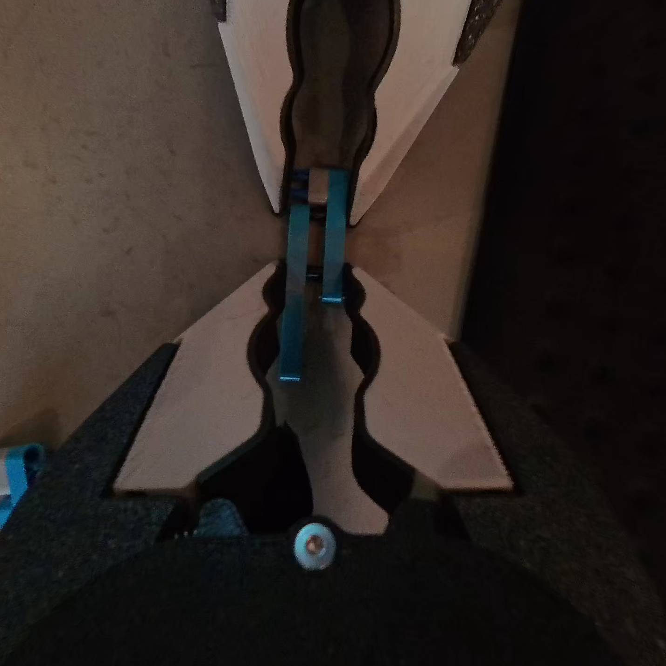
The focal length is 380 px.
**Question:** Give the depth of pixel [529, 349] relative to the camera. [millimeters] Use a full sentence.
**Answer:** The z-distance from the camera to pixel [529, 349] is 150mm.

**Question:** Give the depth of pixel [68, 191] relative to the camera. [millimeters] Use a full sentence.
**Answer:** The z-distance from the camera to pixel [68, 191] is 139mm.

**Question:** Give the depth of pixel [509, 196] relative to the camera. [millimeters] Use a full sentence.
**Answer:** The z-distance from the camera to pixel [509, 196] is 158mm.

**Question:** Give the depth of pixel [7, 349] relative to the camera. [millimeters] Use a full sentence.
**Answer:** The z-distance from the camera to pixel [7, 349] is 135mm.

